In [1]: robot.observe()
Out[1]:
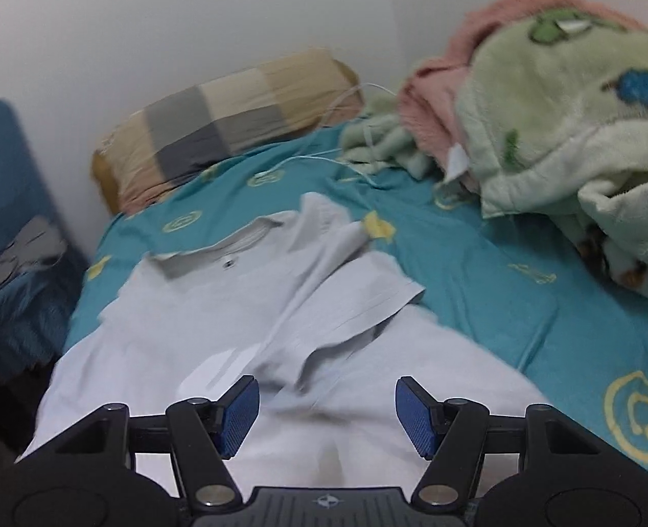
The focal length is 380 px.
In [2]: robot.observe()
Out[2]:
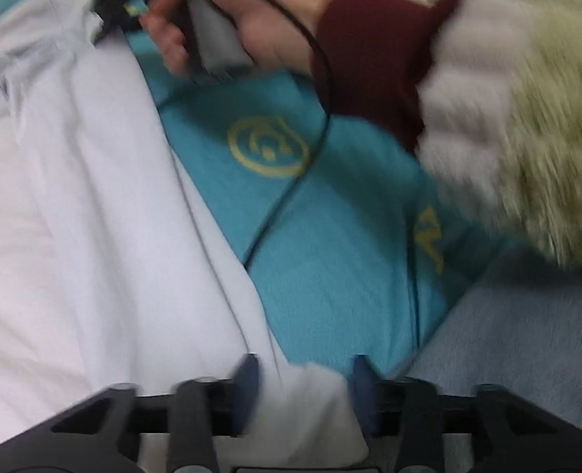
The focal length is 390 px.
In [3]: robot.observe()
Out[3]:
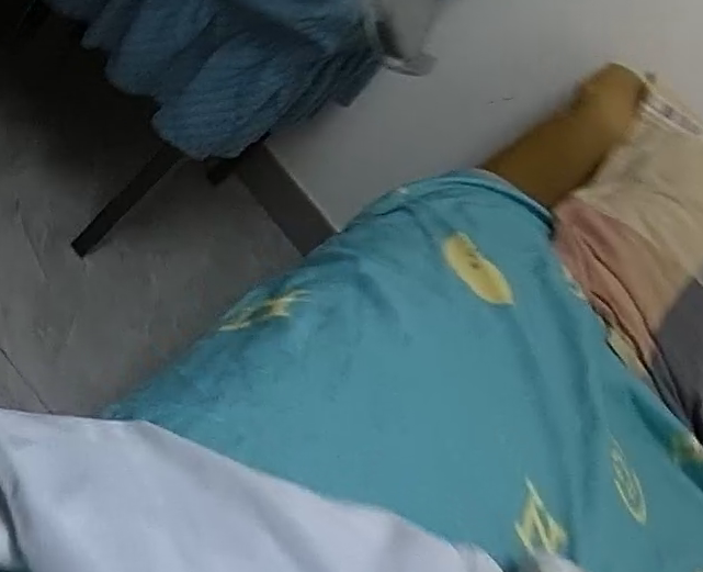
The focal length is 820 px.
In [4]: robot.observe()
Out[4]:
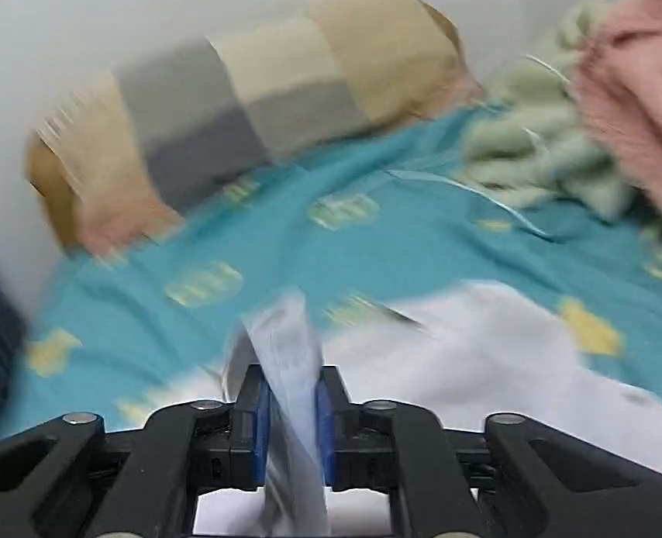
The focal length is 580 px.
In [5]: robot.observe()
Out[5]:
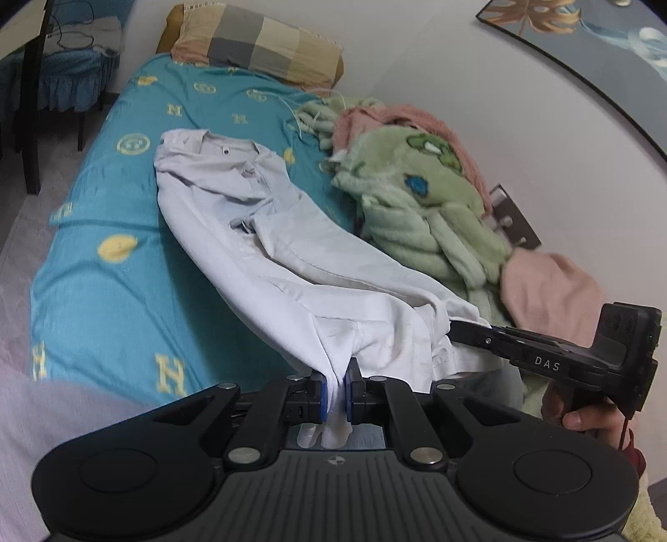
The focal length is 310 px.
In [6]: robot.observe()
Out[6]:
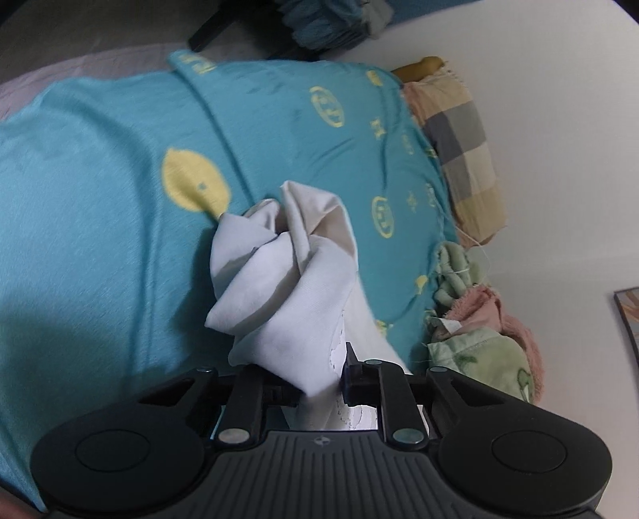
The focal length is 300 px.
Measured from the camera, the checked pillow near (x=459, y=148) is 89.2 centimetres away.
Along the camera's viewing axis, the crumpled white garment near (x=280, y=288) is 14.6 centimetres out.
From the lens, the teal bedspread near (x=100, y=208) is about 13.5 centimetres away.
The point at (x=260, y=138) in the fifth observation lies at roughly 72.0 centimetres from the camera.
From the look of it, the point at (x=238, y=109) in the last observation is 24.4 centimetres from the camera.
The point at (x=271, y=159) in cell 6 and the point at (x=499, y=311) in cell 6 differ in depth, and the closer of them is the point at (x=271, y=159) in cell 6.
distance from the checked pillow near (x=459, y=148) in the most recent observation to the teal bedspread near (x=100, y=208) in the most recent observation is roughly 105.6 centimetres
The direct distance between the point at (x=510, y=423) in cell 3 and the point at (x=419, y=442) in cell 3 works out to 10.9 centimetres.
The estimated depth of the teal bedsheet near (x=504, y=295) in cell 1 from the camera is 31.3 centimetres.
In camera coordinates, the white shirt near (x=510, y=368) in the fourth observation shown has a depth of 26.3 centimetres.
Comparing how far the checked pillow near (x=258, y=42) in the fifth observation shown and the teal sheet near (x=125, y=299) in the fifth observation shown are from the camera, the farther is the checked pillow.
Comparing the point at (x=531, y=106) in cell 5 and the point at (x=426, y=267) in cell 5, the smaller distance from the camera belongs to the point at (x=426, y=267) in cell 5.
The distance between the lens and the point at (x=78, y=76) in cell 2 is 27.8 centimetres.
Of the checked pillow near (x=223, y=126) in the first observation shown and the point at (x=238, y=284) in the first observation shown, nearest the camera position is the point at (x=238, y=284) in the first observation shown.
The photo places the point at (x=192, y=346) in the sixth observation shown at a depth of 17.7 centimetres.
